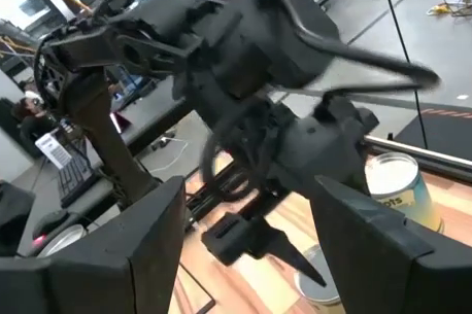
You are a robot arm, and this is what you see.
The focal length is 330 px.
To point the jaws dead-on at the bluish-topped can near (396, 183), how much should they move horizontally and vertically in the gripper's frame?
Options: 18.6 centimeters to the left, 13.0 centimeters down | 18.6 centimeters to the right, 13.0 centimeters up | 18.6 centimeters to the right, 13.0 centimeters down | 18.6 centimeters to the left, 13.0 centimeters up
18.6 centimeters to the right, 13.0 centimeters down
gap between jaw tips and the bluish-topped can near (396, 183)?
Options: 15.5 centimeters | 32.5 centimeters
32.5 centimeters
